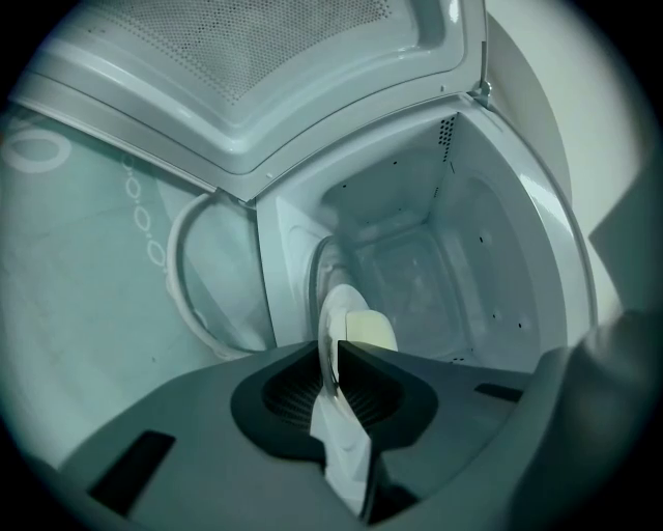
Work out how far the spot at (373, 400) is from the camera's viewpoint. Somewhere near 6.6 centimeters.
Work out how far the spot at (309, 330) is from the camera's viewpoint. Somewhere near 11.9 centimeters.
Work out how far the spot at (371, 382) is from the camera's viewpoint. Somewhere near 6.9 centimeters.
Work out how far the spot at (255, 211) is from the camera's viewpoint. Somewhere near 16.1 centimeters.
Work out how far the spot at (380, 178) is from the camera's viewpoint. Somewhere near 15.6 centimeters.
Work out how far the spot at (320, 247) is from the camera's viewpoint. Somewhere near 17.4 centimeters.
